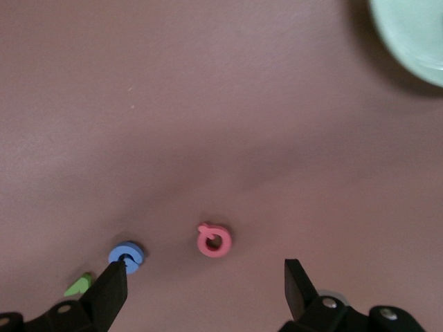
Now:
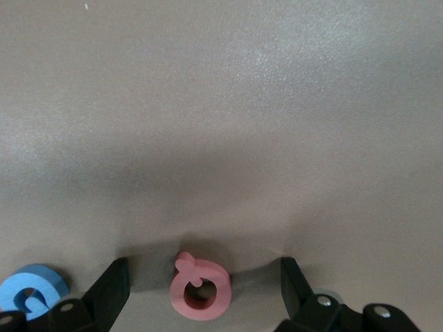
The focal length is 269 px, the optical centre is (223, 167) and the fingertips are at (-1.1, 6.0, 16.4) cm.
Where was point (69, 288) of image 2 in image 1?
[143, 252]
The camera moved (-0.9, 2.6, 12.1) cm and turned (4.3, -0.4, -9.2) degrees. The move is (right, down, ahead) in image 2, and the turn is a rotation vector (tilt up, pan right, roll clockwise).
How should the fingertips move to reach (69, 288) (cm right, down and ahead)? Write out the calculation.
Match in image 1: (143, 252)
Lens distortion: small
With the camera's turn undone = (143, 252) rotated by (-4.3, 0.4, 9.2) degrees = (129, 260)
Shift in x = 129 − 69 = 60 px
Pixels from centre = 129 − 223 = -94 px
Depth = (focal length × move right − pixels from centre × move ahead) ÷ shift = (269 × (-0.9) − (-94) × 12.1) ÷ 60 = (-242.1 − (-1137.4)) ÷ 60 = 895.3 ÷ 60 = 14.9 cm
Right of the camera ≈ -8.6 cm
Down from the camera ≈ 6.9 cm
From the fingertips = (right, down, depth) − fingertips = (-8.6, 6.9, 14.9) − (-1.1, 6.0, 16.4) = (-7.5, 0.9, -1.5) cm
Between the fingers? no
